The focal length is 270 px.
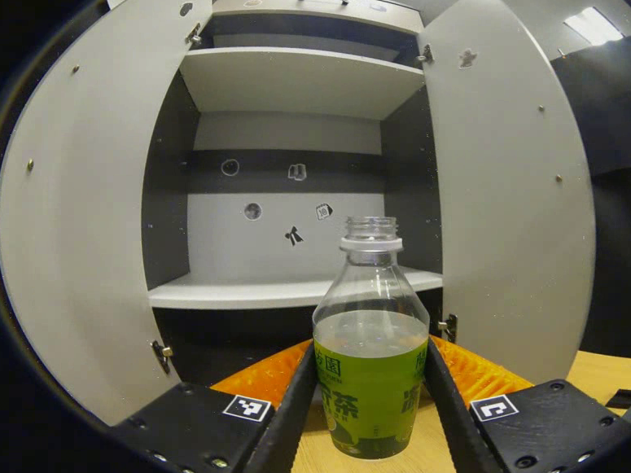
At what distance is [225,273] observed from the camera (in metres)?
0.599

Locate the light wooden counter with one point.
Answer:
[590, 372]

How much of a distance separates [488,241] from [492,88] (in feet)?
0.824

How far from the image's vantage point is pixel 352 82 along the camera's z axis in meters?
0.449

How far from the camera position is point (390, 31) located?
0.389 metres

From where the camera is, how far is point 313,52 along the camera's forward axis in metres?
0.352

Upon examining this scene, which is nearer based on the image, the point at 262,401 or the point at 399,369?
the point at 262,401

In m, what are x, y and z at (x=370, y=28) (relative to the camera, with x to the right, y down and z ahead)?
(0.078, -0.505, 0.384)

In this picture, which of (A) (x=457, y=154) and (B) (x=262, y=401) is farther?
(A) (x=457, y=154)

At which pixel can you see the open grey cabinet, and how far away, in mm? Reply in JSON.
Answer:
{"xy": [296, 83], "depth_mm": 457}

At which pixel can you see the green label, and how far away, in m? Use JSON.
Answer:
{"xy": [371, 368], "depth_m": 0.100}

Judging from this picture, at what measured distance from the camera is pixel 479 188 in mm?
310

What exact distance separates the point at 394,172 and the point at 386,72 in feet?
0.896

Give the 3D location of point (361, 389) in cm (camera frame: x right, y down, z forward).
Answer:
(1.6, 8.1, 10.2)

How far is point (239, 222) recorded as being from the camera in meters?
0.608

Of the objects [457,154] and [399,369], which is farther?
[457,154]

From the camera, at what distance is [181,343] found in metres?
0.475

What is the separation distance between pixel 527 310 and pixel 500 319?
53mm

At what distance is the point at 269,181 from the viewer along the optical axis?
2.020 feet

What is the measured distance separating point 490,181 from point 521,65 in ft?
0.640
